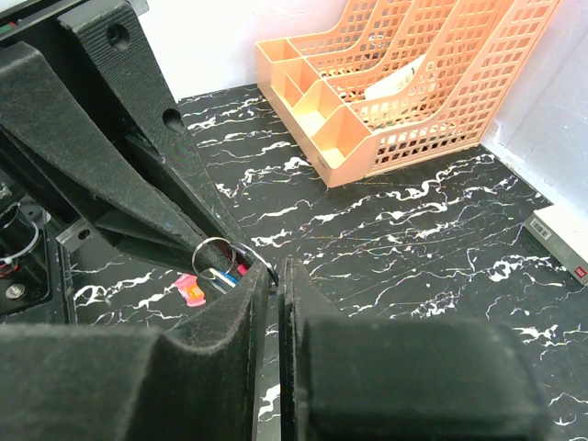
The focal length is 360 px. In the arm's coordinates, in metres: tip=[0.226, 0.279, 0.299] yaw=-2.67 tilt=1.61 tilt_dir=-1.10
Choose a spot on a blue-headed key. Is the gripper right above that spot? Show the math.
Blue-headed key: pixel (220, 274)
Going straight down, the gripper lands at: (270, 426)
Error right in the image ~ -0.022 m
Error up in the image ~ -0.002 m
Image right, in the arm's axes = (cos(yaw), sin(yaw)) = (cos(-2.67), sin(-2.67)) = (-0.891, -0.454)
Image up, in the arm's axes = (-sin(yaw), cos(yaw)) = (0.454, -0.891)
Move = error right * image right + error up * image up = -0.022 * (-0.891, -0.454) + (-0.002) * (0.454, -0.891) = (0.019, 0.012) m
Target = tip + move = (0.226, 0.279) + (0.019, 0.012) = (0.245, 0.291) m
Length of the move = sqrt(0.019**2 + 0.012**2) = 0.022 m
Lined up (within 0.02 m)? 0.022 >= 0.02, so no
